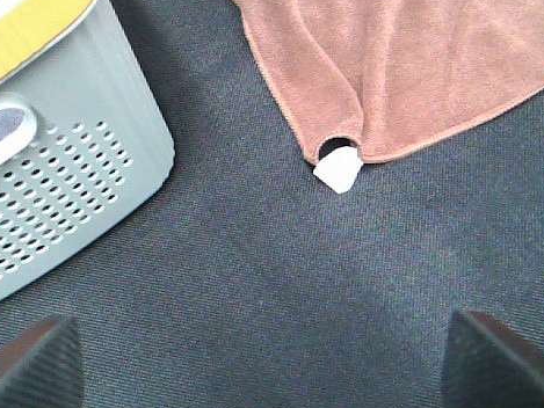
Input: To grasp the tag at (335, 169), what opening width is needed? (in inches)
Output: approximately 1.2in
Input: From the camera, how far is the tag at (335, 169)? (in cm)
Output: approximately 37.3cm
